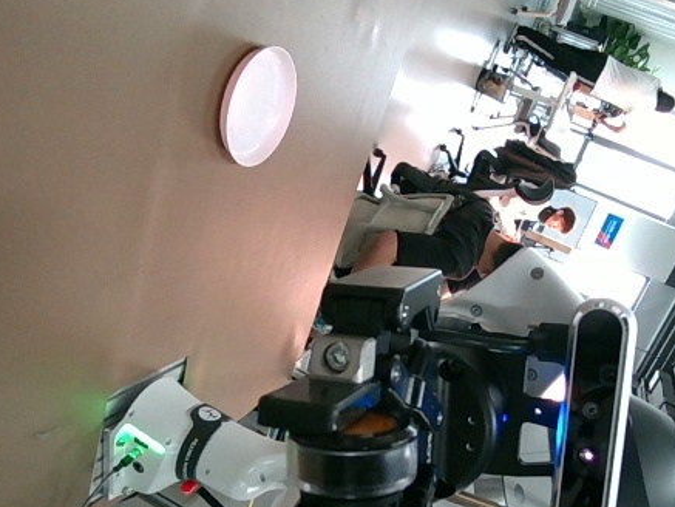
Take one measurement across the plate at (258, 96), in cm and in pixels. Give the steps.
Actual span: about 18.3 cm
Edge pixels: (238, 162), (277, 46)
Apparent span = sqrt((277 - 238)^2 + (162 - 46)^2) = 122 px
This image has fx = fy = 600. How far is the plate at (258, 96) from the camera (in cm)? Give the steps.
Depth = focal length * actual span / apparent span = 600 * 18.3 / 122 = 90.0 cm
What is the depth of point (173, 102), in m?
0.760
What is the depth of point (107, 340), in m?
0.848
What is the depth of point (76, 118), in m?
0.630
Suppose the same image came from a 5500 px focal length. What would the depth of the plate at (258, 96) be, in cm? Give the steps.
Depth = focal length * actual span / apparent span = 5500 * 18.3 / 122 = 825.0 cm
